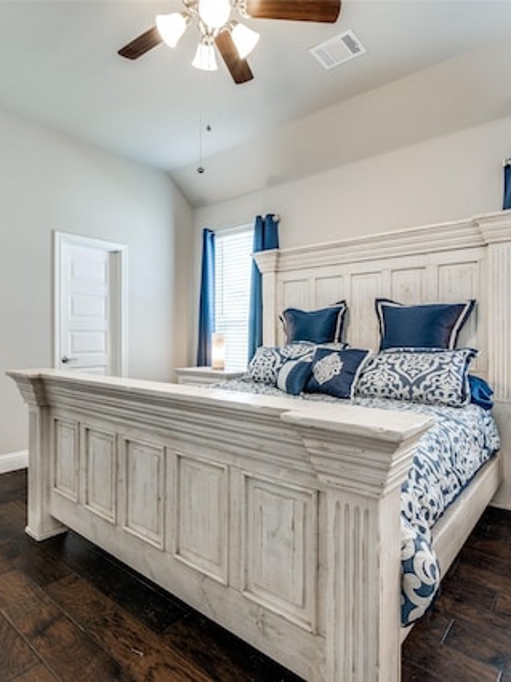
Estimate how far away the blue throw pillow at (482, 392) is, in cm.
260.5
